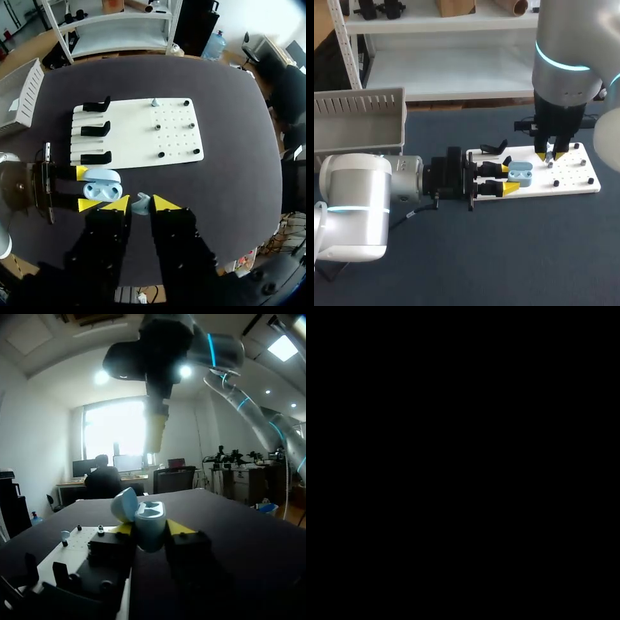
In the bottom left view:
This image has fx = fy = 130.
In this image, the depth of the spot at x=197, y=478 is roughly 257.2 cm.
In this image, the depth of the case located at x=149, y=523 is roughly 8.9 cm.
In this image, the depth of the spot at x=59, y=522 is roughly 32.2 cm.
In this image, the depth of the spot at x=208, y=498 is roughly 48.6 cm.
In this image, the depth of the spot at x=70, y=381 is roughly 169.1 cm.
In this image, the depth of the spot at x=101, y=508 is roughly 49.3 cm.
